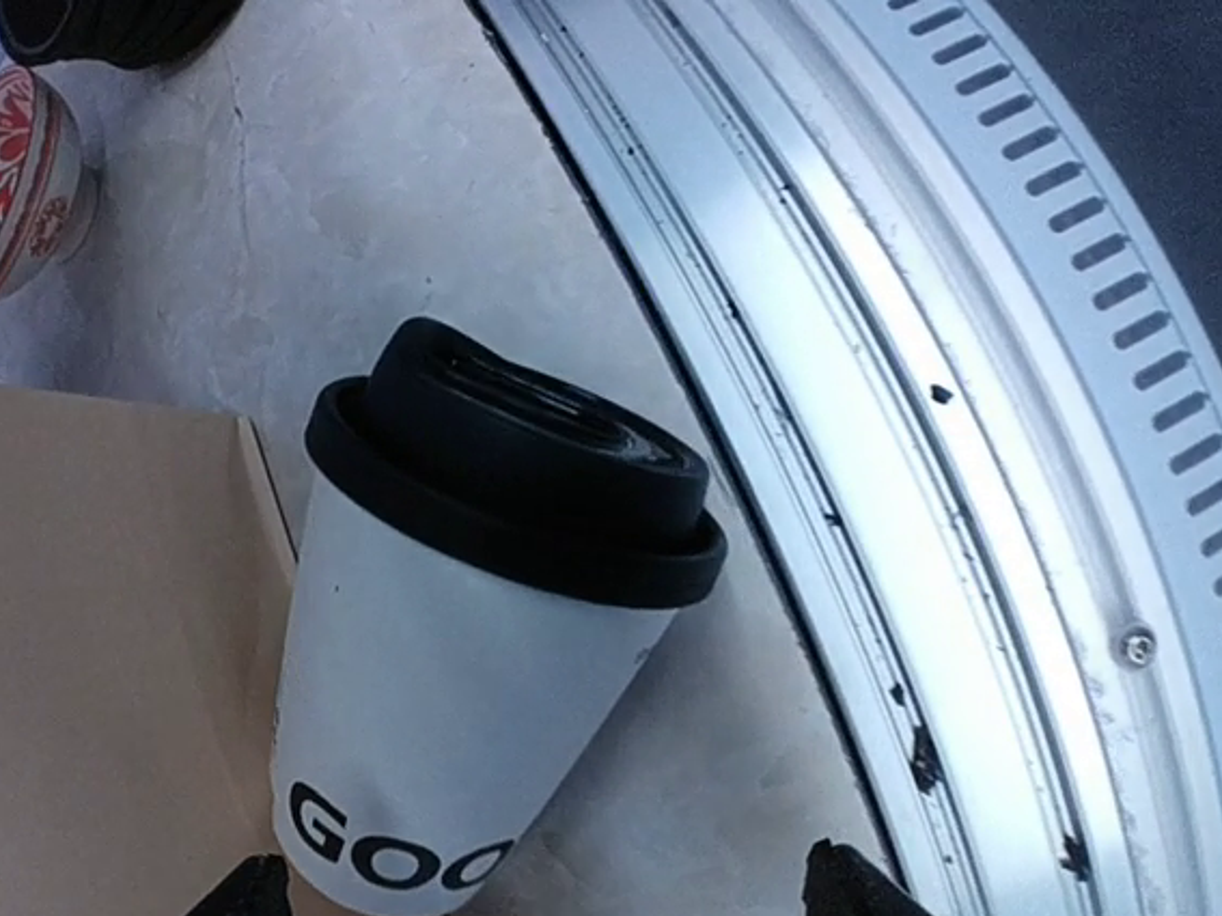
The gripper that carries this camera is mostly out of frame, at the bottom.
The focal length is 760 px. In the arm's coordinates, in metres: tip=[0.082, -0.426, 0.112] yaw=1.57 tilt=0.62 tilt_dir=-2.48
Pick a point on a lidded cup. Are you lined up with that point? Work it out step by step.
Lidded cup: pixel (449, 710)
Spot straight below the gripper: (706, 722)
Offset right in the picture ≈ -0.033 m
Offset up in the picture ≈ 0.017 m
Picture right, in the arm's axes = (cos(yaw), sin(yaw)) = (cos(1.57), sin(1.57)) = (0.001, 1.000)
Picture up, in the arm's axes = (-sin(yaw), cos(yaw)) = (-1.000, 0.001)
Move = offset right * picture right + offset up * picture up = -0.033 * (0.001, 1.000) + 0.017 * (-1.000, 0.001) = (-0.017, -0.033) m
Goal = tip + move = (0.082, -0.426) + (-0.017, -0.033) = (0.065, -0.459) m
Distance to move = sqrt((-0.017)^2 + (-0.033)^2) = 0.037 m
Lined up (within 0.02 m)? 0.037 >= 0.02, so no
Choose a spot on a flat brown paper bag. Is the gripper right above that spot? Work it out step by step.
Flat brown paper bag: pixel (39, 688)
Spot straight below the gripper: (706, 722)
Offset right in the picture ≈ -0.116 m
Offset up in the picture ≈ 0.018 m
Picture right, in the arm's axes = (cos(yaw), sin(yaw)) = (cos(1.57), sin(1.57)) = (0.001, 1.000)
Picture up, in the arm's axes = (-sin(yaw), cos(yaw)) = (-1.000, 0.001)
Move = offset right * picture right + offset up * picture up = -0.116 * (0.001, 1.000) + 0.018 * (-1.000, 0.001) = (-0.018, -0.116) m
Goal = tip + move = (0.082, -0.426) + (-0.018, -0.116) = (0.064, -0.542) m
Distance to move = sqrt((-0.018)^2 + (-0.116)^2) = 0.117 m
Lined up (within 0.02 m)? 0.117 >= 0.02, so no
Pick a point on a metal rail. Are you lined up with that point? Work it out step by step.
Metal rail: pixel (884, 432)
Spot straight below the gripper: (706, 722)
Offset right in the picture ≈ 0.046 m
Offset up in the picture ≈ 0.072 m
Picture right, in the arm's axes = (cos(yaw), sin(yaw)) = (cos(1.57), sin(1.57)) = (0.001, 1.000)
Picture up, in the arm's axes = (-sin(yaw), cos(yaw)) = (-1.000, 0.001)
Move = offset right * picture right + offset up * picture up = 0.046 * (0.001, 1.000) + 0.072 * (-1.000, 0.001) = (-0.072, 0.046) m
Goal = tip + move = (0.082, -0.426) + (-0.072, 0.046) = (0.010, -0.380) m
Distance to move = sqrt((-0.072)^2 + 0.046^2) = 0.085 m
Lined up (within 0.02 m)? 0.085 >= 0.02, so no
